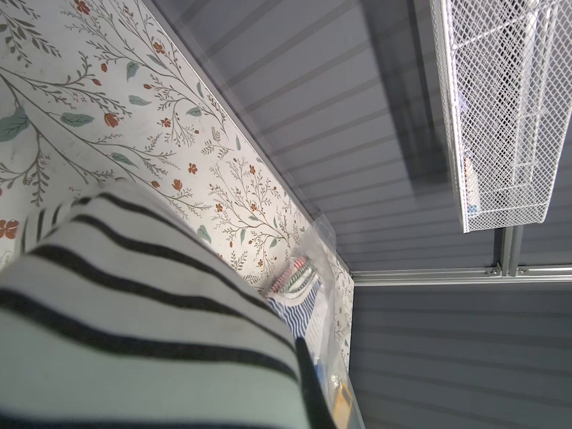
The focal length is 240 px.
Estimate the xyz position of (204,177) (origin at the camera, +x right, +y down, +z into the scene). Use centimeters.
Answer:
(-13.5, -5.8, 40.1)

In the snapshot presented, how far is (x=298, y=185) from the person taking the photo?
0.65 metres

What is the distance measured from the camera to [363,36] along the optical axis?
0.36 meters

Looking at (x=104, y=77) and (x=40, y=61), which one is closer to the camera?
(x=40, y=61)

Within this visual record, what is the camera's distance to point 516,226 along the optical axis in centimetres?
54.8

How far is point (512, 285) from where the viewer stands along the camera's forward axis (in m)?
0.69

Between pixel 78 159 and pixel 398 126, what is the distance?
49.3cm

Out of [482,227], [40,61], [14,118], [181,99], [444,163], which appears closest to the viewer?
[14,118]

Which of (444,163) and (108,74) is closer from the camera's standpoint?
(108,74)

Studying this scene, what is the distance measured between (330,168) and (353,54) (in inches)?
9.20

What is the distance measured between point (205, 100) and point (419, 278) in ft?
2.67

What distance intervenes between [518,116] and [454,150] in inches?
4.82

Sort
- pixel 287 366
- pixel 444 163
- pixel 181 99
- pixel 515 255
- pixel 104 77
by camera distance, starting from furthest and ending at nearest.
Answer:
pixel 515 255 → pixel 444 163 → pixel 181 99 → pixel 104 77 → pixel 287 366

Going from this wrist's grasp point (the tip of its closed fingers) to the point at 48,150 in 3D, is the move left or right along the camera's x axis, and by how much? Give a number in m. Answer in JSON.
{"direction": "left", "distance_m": 0.241}

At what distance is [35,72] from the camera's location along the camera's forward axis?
0.803ft

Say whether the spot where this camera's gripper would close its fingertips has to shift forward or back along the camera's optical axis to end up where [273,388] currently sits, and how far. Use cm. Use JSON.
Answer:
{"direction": "back", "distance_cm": 2.6}

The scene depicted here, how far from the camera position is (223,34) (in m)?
0.41

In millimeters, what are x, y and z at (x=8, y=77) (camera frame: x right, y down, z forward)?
(-263, -122, 229)

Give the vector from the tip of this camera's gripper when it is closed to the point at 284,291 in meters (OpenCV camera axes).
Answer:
(-0.004, 0.089, 0.370)

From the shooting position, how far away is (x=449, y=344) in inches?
27.07

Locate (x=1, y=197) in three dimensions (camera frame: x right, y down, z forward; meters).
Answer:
(-0.253, -0.015, 0.214)

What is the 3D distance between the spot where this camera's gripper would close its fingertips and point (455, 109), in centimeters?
32.4

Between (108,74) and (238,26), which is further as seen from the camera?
(238,26)

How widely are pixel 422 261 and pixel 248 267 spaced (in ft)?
2.02

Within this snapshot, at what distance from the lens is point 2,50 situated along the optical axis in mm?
227

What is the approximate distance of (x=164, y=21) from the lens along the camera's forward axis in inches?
15.06

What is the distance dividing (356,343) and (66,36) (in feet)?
3.11
